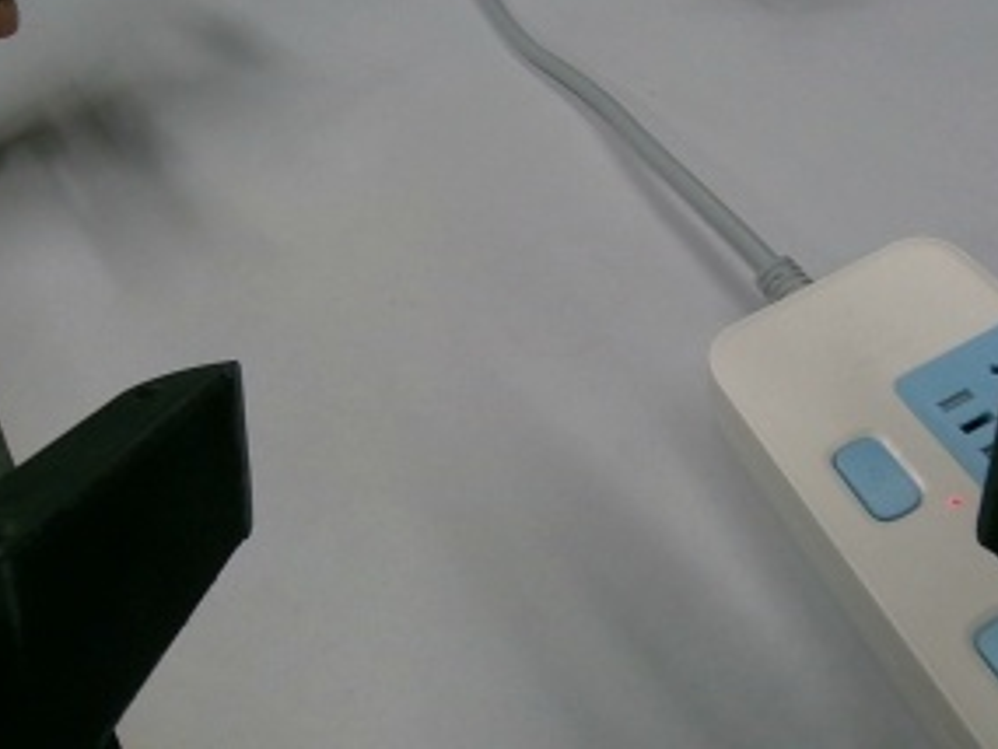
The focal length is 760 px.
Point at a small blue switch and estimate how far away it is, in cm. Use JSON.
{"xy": [877, 477], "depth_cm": 15.9}
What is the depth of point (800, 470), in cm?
16.5
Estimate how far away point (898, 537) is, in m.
0.152
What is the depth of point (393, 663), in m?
0.190
